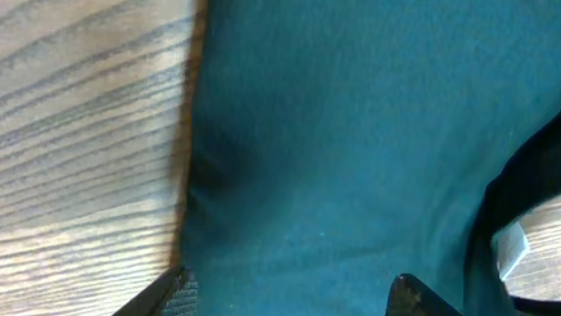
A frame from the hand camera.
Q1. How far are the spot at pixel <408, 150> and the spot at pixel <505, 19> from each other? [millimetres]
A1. About 78 millimetres

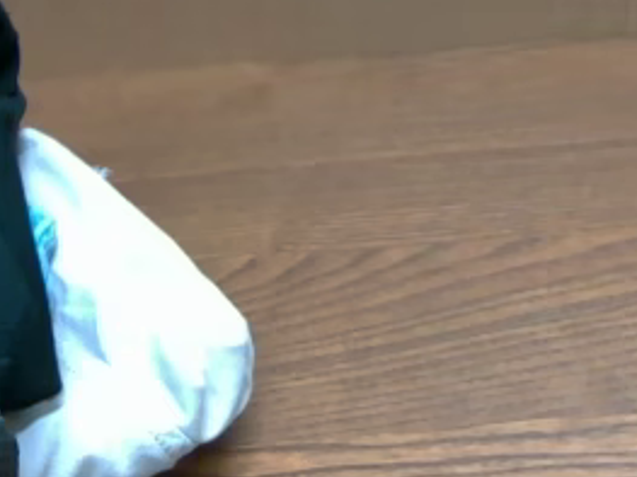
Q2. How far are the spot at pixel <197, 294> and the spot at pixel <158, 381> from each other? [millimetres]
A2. About 46 millimetres

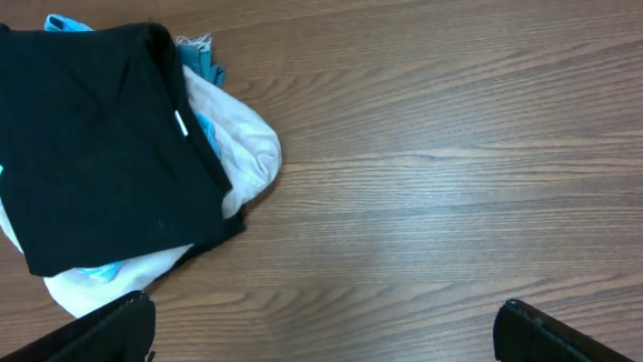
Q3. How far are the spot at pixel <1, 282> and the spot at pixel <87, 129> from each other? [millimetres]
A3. About 330 millimetres

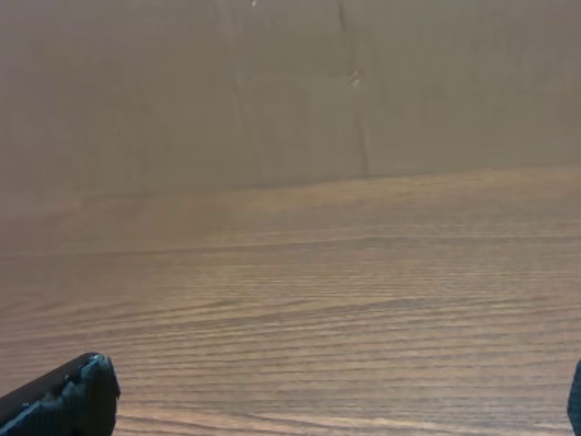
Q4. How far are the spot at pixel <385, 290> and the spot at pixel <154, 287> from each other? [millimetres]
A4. About 231 millimetres

